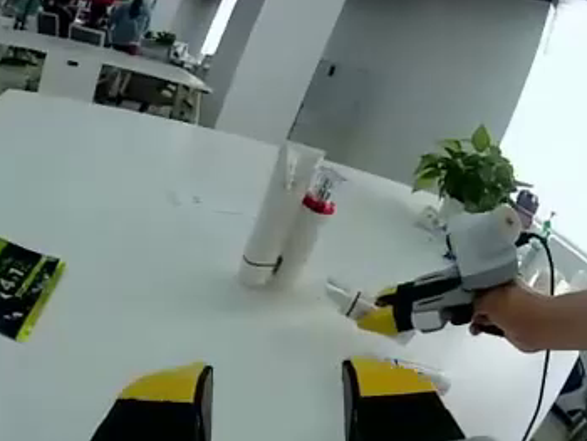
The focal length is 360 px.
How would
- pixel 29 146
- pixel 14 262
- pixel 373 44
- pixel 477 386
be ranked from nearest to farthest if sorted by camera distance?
pixel 14 262
pixel 477 386
pixel 29 146
pixel 373 44

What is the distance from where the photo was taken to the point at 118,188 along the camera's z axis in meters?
0.333

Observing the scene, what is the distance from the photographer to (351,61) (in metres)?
3.302

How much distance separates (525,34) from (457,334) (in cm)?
261.8

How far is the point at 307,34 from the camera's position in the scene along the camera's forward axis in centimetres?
234.9

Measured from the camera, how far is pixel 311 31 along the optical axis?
7.689 ft

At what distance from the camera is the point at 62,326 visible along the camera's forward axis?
19.6 cm

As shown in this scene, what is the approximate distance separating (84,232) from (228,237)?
0.136m

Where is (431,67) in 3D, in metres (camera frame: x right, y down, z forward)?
(1.169, -1.248, 2.599)

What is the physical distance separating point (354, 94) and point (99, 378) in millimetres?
3485

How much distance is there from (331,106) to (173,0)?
78.78 inches

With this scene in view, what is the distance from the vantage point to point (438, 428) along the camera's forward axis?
0.069m

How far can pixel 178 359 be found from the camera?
216mm

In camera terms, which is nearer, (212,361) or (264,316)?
(212,361)

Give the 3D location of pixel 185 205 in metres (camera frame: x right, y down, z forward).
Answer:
(-0.110, -0.015, 0.351)

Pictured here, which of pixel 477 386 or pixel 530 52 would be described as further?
pixel 530 52

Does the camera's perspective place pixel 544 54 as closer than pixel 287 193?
No

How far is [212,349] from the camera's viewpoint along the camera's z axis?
0.232m

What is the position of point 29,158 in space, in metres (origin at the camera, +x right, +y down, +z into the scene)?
(-0.297, -0.067, 0.315)

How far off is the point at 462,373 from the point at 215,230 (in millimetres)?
274

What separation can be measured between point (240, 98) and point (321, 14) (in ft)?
2.920

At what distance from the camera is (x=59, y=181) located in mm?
306

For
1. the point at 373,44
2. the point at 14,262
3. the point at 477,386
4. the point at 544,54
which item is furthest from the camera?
the point at 373,44
